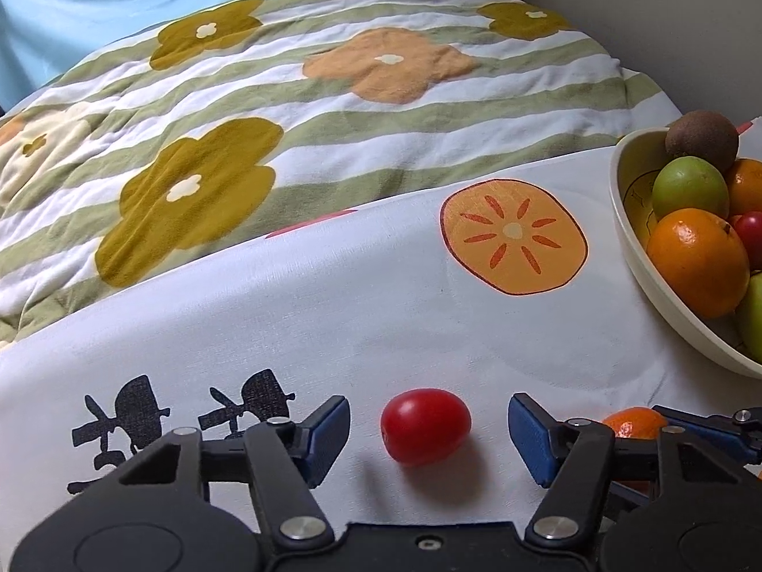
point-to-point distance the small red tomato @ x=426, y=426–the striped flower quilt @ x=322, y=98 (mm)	579
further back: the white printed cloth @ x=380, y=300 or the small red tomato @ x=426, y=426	white printed cloth
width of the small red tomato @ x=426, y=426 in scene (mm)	36
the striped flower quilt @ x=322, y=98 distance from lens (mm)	580
